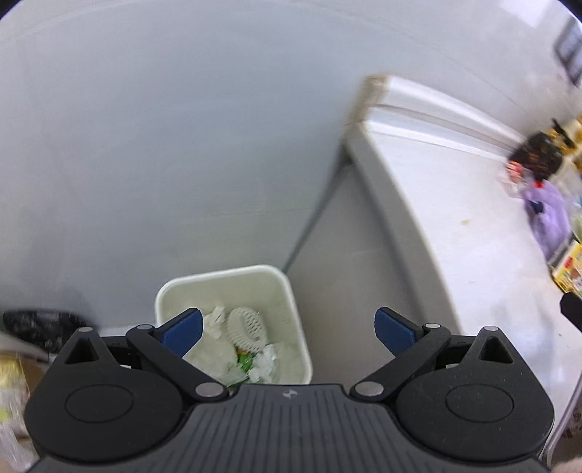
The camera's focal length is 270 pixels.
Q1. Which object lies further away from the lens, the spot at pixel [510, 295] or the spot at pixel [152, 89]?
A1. The spot at pixel [510, 295].

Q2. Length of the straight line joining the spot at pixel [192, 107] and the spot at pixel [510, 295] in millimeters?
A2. 380 millimetres.

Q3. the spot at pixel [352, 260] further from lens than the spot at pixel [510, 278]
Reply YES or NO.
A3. YES.

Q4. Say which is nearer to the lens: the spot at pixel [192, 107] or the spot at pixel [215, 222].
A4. The spot at pixel [192, 107].

